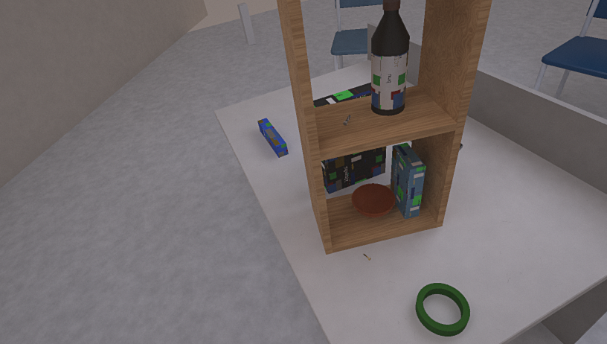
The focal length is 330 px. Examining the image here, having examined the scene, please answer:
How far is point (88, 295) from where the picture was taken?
158.8 cm

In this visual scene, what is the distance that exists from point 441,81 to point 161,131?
2.47 m

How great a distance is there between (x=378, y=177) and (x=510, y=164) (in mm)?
390

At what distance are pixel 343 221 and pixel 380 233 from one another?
0.334 ft

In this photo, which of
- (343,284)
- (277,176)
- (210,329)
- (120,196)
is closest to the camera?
(343,284)

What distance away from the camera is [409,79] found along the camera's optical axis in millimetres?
1411

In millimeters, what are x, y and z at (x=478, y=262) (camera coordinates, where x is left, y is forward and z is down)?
(-402, 752, 207)

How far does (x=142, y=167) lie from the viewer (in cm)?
232.5

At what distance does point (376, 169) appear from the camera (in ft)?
3.25

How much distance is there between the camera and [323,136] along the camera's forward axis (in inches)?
25.89

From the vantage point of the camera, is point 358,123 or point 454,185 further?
point 454,185

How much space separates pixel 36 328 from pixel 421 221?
5.710ft

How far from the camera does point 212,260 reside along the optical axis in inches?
64.53

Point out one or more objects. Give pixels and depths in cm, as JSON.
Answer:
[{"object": "bottle", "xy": [389, 61], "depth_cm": 60.6}, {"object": "box", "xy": [407, 179], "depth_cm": 76.8}, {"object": "bowl", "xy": [373, 199], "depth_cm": 91.0}]

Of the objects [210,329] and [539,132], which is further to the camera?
[210,329]

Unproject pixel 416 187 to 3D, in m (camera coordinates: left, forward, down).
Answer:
(-0.270, 0.780, 0.036)

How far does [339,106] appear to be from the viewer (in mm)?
737

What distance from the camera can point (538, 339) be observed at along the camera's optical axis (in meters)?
1.18
